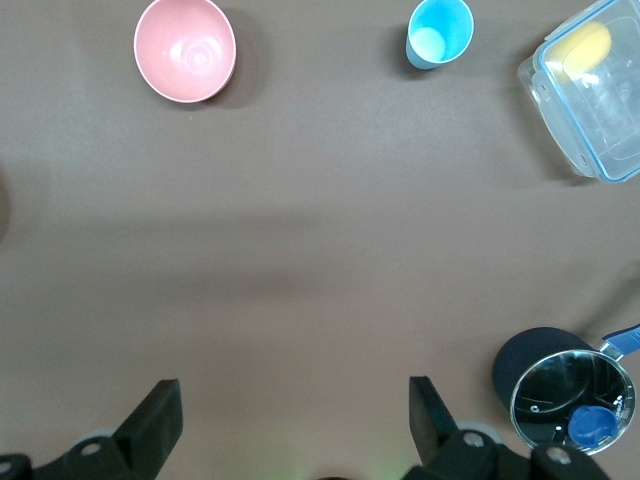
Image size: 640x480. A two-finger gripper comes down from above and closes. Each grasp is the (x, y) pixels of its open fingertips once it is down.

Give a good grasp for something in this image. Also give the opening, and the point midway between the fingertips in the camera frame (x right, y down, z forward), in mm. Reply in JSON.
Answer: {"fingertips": [[406, 64], [422, 49]], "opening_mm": 27, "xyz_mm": [120, -240, 500]}

